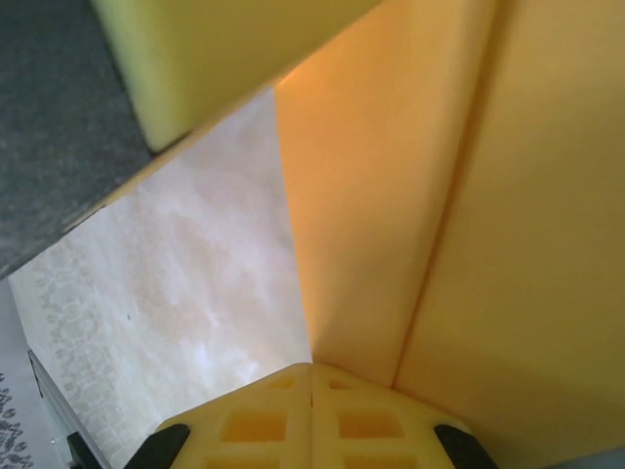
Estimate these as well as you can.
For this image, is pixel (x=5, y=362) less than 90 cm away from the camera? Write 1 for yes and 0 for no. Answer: 1
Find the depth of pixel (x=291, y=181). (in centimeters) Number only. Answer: 8.3
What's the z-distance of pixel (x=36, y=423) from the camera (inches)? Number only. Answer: 20.8
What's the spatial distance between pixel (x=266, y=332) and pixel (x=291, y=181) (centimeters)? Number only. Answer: 4.3
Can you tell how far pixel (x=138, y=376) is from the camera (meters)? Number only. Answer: 0.194
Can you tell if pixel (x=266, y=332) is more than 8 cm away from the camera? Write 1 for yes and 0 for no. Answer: 1
